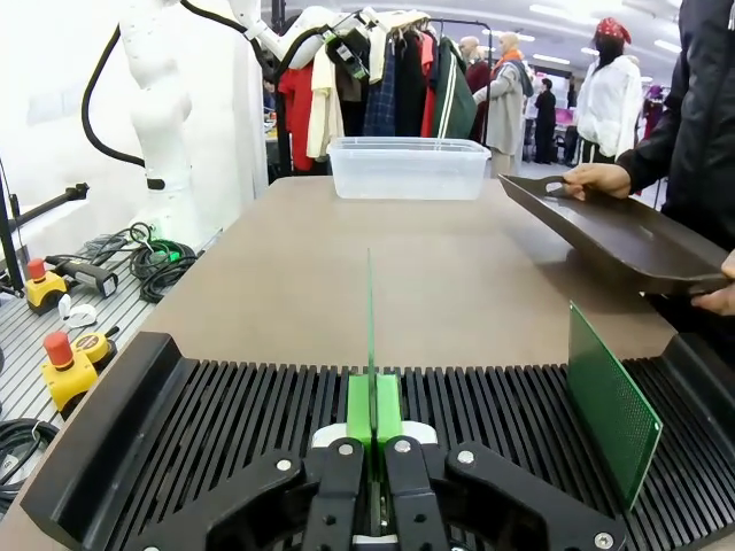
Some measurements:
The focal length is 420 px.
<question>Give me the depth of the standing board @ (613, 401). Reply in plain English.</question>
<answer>Depth: 20.1 centimetres.</answer>
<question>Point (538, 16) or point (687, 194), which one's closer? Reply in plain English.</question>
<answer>Point (687, 194) is closest.</answer>
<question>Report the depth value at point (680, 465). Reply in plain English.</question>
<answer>Maybe 19.9 centimetres.</answer>
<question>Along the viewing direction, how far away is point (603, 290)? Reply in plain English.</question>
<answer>It's about 44.8 centimetres away.</answer>
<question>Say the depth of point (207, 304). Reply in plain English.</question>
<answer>Maybe 42.2 centimetres.</answer>
